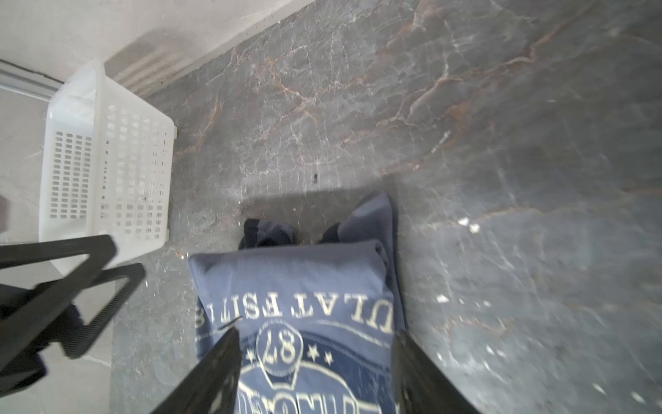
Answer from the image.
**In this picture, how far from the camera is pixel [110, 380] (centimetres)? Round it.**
Its depth is about 46 cm.

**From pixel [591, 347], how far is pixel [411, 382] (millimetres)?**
Straight line: 127 mm.

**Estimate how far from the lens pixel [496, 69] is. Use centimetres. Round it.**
Estimated at 15 cm.

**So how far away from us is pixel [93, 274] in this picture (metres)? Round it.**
0.15 m.

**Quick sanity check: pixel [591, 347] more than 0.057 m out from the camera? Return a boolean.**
true

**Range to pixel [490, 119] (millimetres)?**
I'd estimate 154 mm.

